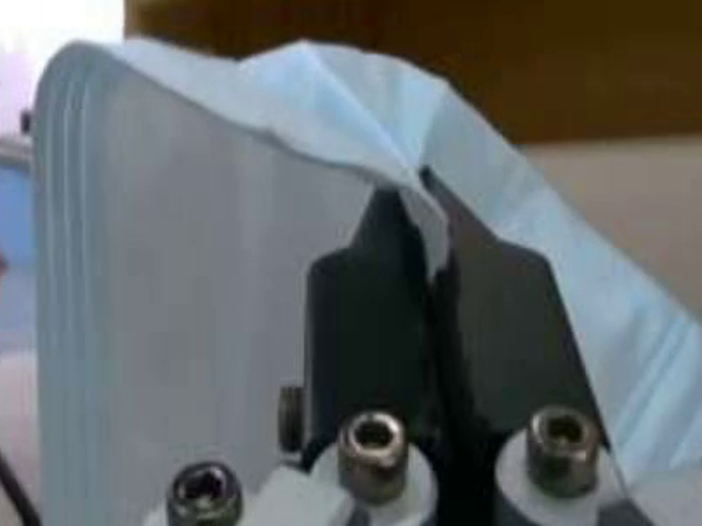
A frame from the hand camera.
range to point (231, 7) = 82.7 cm
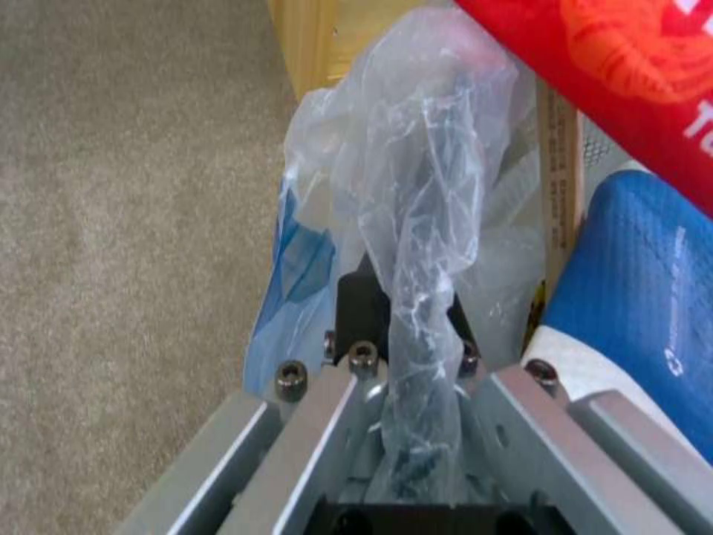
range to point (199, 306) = 36.4 cm
